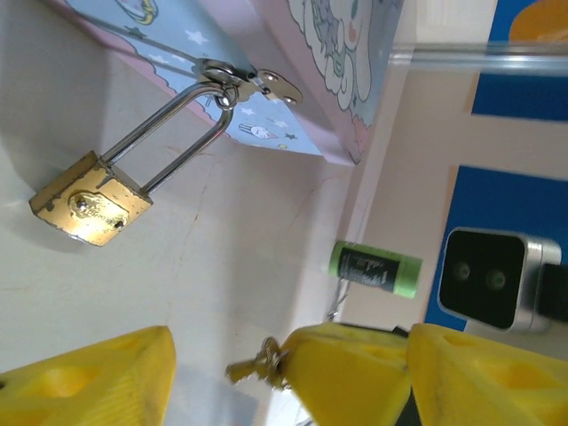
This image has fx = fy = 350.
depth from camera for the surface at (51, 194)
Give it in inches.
approx. 4.2 inches
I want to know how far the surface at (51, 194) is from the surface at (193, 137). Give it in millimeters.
approx. 80 millimeters
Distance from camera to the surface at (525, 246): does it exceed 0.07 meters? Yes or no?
yes
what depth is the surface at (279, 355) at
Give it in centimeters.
approx. 11.5 centimeters
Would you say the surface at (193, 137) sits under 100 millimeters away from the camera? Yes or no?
no
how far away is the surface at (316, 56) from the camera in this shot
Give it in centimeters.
approx. 11.1 centimeters
